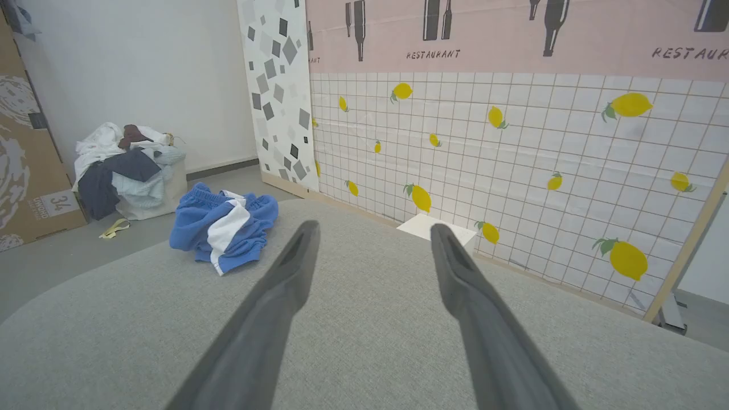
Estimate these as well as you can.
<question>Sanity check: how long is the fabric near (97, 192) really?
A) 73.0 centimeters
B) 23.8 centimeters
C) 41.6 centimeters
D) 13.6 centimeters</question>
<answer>B</answer>
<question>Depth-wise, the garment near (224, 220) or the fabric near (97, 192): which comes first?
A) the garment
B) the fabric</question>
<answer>A</answer>
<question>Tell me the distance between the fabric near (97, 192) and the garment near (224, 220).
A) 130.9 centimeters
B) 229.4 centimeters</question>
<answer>A</answer>
